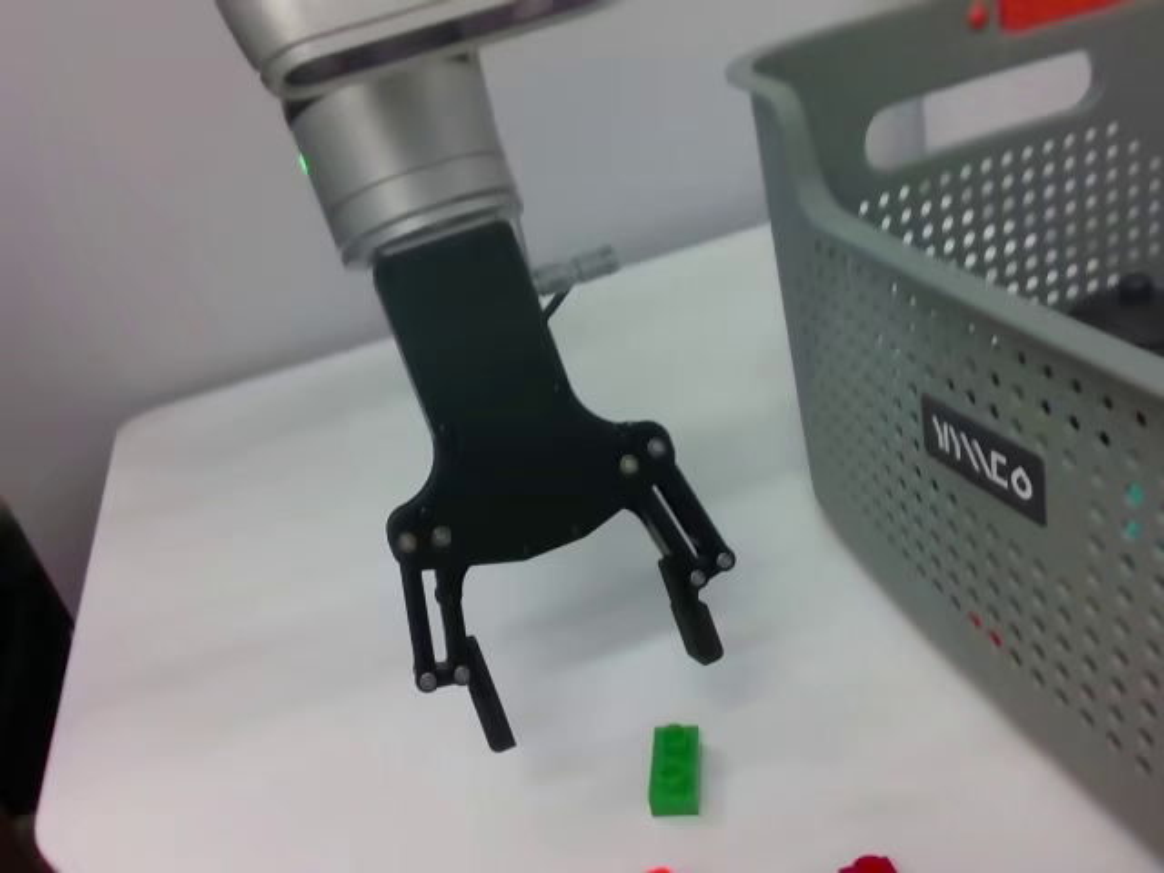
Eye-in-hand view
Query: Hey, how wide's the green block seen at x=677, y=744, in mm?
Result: approximately 16 mm
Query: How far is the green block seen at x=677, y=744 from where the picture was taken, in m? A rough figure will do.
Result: approximately 0.37 m
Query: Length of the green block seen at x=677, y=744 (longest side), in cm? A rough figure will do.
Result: approximately 3 cm
